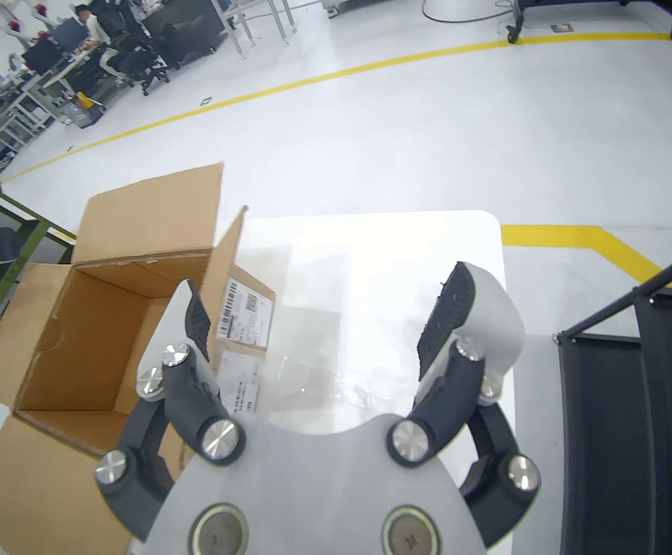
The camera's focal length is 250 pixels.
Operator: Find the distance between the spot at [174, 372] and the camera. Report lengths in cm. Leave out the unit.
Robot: 7.5
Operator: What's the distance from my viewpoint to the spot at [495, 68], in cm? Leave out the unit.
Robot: 145.3
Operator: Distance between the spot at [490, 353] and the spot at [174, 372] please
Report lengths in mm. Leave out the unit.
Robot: 100
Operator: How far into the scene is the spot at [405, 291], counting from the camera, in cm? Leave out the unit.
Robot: 37.1
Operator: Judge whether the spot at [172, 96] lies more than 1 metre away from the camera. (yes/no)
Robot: yes
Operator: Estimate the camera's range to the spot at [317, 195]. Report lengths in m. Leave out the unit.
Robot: 1.391
